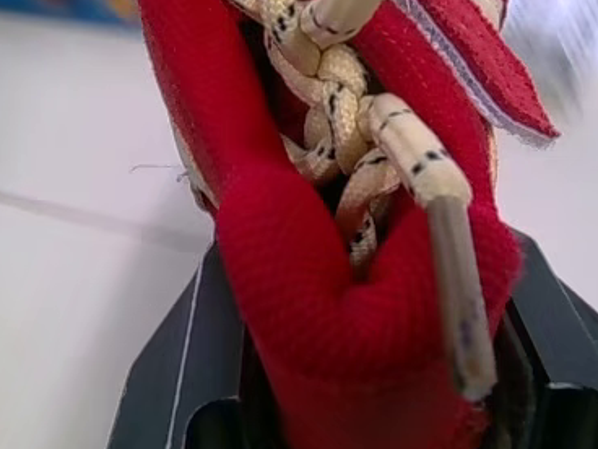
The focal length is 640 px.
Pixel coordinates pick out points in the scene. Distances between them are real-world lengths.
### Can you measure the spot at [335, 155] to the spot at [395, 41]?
My estimate is 1.4 centimeters.

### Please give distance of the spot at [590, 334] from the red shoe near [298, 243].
Roughly 3.4 centimeters in a straight line.

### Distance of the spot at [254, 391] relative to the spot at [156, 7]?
The distance is about 4.6 centimeters.

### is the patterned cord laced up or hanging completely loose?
laced up

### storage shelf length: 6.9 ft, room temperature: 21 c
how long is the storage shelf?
6.9 ft

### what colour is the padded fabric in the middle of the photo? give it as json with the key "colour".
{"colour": "red"}

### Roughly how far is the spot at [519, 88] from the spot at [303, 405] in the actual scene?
Just about 4.4 centimeters.

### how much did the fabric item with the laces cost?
i can't tell its price from the photo.

